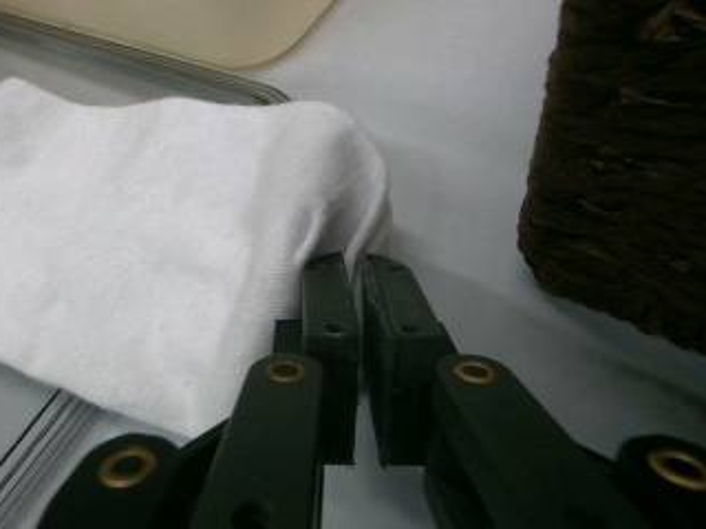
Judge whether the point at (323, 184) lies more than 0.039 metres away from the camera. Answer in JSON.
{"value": true}
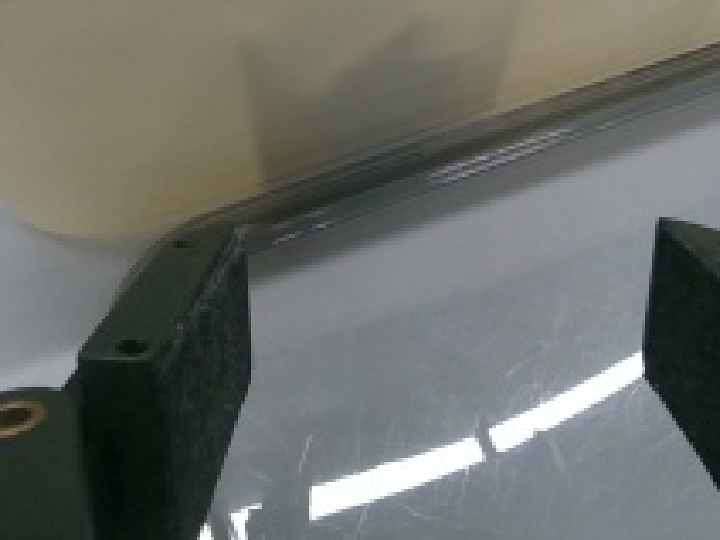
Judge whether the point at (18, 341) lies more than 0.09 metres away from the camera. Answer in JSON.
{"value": true}
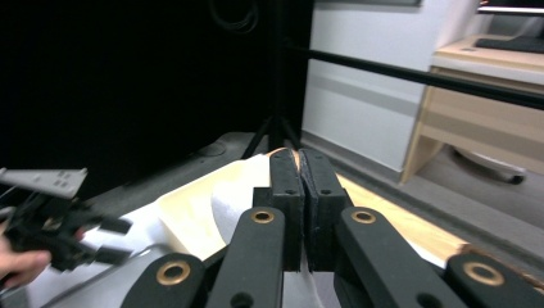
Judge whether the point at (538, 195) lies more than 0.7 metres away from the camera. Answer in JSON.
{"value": true}
